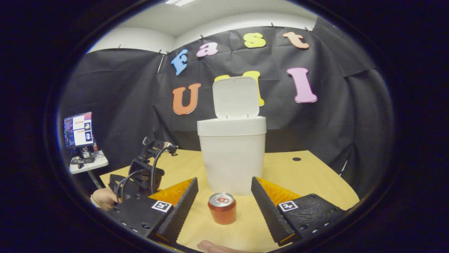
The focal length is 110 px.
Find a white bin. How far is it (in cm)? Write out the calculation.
Location: (231, 134)
Endpoints: (199, 136), (265, 136)
Apparent size = 265 - 199 = 66 px
Real size ≈ 18.4 cm
Depth = focal length × real size / apparent size = 110 × 18.4 / 66 = 30.7 cm
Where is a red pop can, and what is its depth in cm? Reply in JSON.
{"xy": [222, 203], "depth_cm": 19.1}
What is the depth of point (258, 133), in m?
0.28
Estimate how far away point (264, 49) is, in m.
0.64
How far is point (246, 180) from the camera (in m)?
0.32
